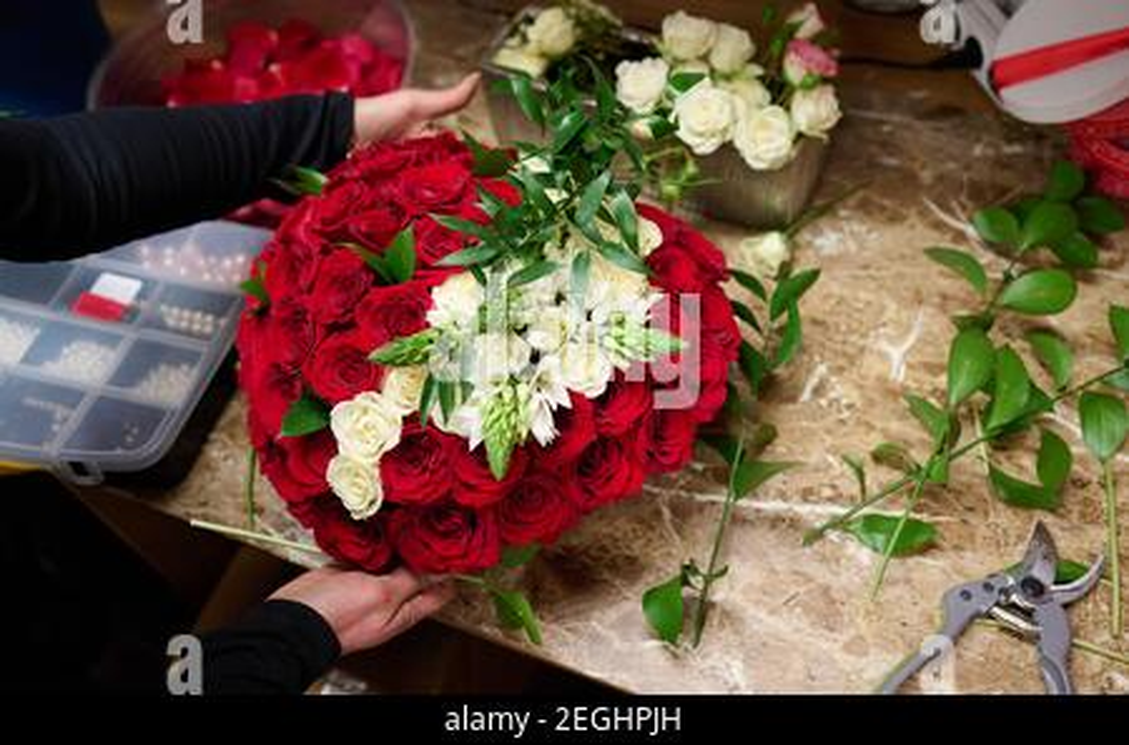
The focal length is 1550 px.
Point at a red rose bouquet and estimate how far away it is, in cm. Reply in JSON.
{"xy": [480, 344], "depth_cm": 92.5}
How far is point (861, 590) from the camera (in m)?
1.051
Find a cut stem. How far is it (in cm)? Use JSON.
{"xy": [1112, 550], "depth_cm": 104.2}
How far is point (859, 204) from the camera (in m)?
1.238
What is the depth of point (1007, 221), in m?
1.171
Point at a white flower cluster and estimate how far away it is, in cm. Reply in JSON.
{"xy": [538, 334], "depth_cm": 93.1}
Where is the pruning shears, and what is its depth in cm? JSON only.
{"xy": [1014, 613], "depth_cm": 102.0}
